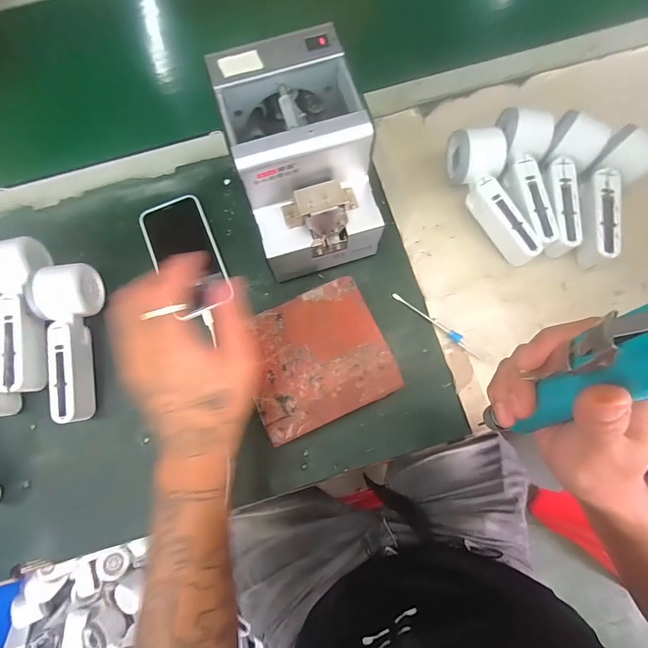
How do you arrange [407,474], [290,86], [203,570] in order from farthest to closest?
[407,474]
[290,86]
[203,570]

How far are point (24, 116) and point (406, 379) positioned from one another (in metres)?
0.77

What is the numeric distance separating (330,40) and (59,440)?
1.681ft

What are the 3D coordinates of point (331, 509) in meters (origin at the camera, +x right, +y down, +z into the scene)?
(0.012, 0.278, 0.571)

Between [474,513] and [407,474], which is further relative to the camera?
[407,474]

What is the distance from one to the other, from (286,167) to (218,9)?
2.809 feet

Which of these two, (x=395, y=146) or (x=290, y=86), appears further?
(x=395, y=146)

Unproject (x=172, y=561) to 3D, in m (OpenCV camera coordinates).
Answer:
(-0.113, 0.177, 0.284)

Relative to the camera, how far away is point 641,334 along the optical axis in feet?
0.53

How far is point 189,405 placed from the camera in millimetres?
269

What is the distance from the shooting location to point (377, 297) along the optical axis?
44.2 centimetres

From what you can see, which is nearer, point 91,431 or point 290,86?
point 290,86

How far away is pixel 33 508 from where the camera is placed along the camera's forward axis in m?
0.40

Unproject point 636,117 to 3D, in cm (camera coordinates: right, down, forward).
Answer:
(40.8, -26.9, 49.7)

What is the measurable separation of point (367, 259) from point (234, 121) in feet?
0.66

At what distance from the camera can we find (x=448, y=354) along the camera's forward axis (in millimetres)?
424

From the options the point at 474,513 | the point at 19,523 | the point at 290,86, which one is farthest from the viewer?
the point at 474,513

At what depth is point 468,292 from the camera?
0.44 m

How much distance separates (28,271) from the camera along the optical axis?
41.0 cm

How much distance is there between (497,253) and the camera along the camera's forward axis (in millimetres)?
449

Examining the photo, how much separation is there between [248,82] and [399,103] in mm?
231

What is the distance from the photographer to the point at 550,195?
0.42 m

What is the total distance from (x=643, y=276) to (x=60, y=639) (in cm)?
111.9
